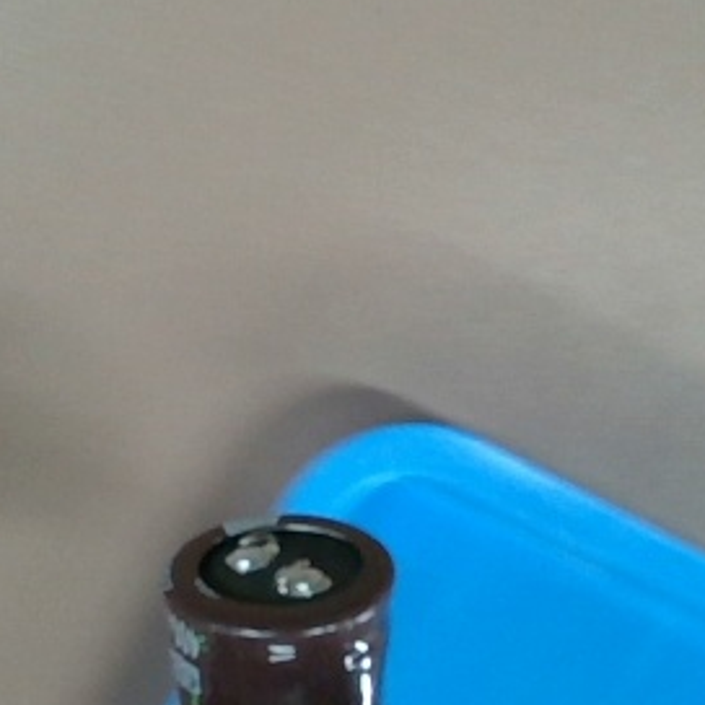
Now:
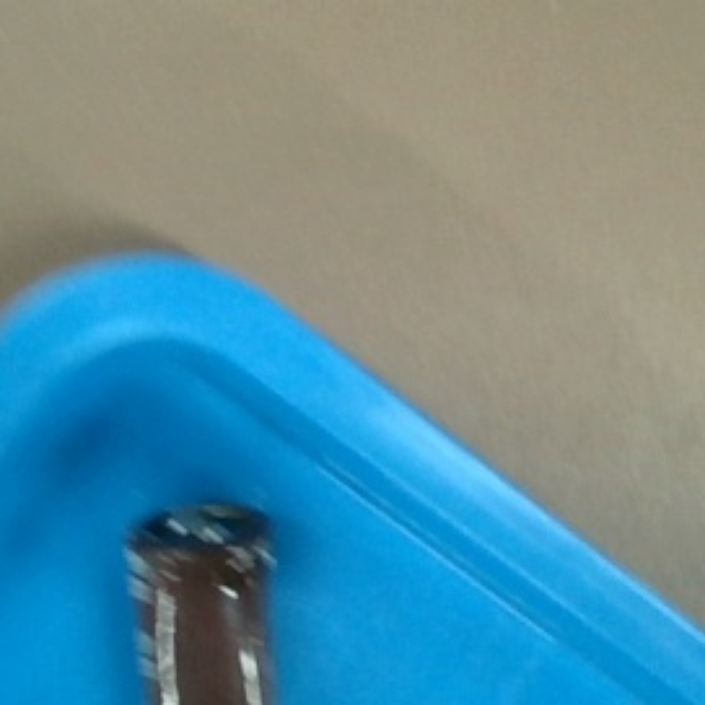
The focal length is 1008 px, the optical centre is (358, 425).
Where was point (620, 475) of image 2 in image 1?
out of view
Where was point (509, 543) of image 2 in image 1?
[661, 570]
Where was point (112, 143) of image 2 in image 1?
[332, 330]
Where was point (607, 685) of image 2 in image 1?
out of view
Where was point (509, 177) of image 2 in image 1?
[618, 297]
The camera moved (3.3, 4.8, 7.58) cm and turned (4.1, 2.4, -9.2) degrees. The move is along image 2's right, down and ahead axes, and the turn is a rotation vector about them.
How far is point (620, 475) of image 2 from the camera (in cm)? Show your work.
In image 1: out of view, so can't triangulate
Depth by eye ≈ 23.1 cm
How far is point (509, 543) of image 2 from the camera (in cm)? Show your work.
In image 1: (661, 570)
Lens distortion: small
Without the rotation = (661, 570) rotated by (-4.1, -2.4, 9.2) degrees = (587, 686)
Parallax in y = 686 − 543 = 143 px
Pixels from centre = 686 − 425 = 261 px
Depth = (focal length × move down − pixels from centre × move ahead) / parallax = (1008 × 4.8 − 261 × 7.58) / 143 = (4838.4 − 1978.38) / 143 = 2860.02 / 143 = 20.0 cm
